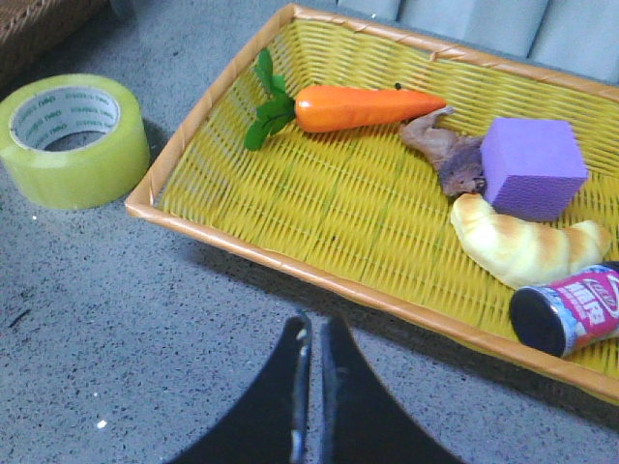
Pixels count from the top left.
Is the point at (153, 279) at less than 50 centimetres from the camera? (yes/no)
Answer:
Yes
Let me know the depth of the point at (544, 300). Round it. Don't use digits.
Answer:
Twenty-nine centimetres
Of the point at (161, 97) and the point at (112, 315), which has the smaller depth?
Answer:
The point at (112, 315)
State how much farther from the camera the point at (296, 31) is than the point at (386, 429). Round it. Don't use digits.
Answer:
Thirty-nine centimetres
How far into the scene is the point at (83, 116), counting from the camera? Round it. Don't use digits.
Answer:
Forty-two centimetres
